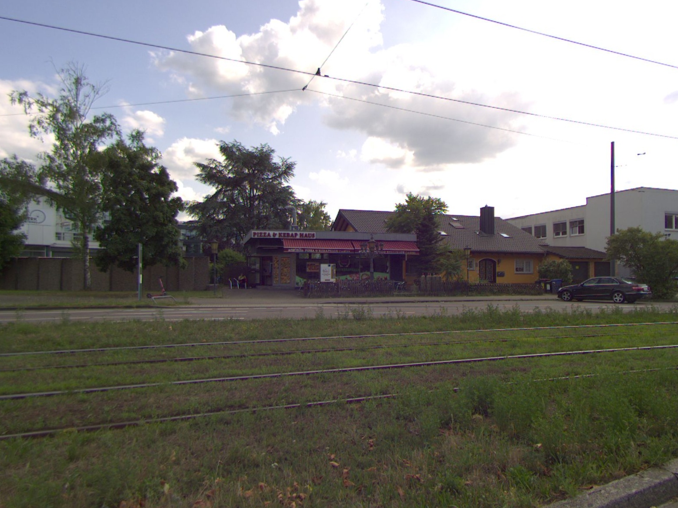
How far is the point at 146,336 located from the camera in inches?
353

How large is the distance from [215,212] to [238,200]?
9.18m

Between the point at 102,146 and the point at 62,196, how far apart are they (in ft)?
12.1

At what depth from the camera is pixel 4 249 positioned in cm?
3248

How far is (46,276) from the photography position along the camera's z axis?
32289 mm

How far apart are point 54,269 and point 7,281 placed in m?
4.49

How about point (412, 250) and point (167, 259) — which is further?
point (412, 250)

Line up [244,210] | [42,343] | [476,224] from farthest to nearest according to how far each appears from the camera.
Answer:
[244,210], [476,224], [42,343]

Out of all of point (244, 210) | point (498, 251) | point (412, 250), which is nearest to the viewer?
point (412, 250)

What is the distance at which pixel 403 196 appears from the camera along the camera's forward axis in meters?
33.2

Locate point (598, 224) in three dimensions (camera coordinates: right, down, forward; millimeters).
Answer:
(26879, -2974, 43173)

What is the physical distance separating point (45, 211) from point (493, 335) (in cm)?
4805

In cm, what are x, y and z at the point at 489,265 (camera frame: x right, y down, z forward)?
(1372, 103, 3822)

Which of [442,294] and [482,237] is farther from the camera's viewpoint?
[482,237]

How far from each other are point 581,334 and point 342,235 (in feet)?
70.7

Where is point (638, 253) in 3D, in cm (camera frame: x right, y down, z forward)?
(1960, -7, 2710)

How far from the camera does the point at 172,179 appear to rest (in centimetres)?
2762

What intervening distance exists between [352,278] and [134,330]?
17759mm

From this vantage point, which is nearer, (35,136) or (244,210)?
(35,136)

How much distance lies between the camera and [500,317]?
1202 cm

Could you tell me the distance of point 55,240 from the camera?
47.6 m

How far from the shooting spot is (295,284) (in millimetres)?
30504

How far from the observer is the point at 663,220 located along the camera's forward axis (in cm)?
4290
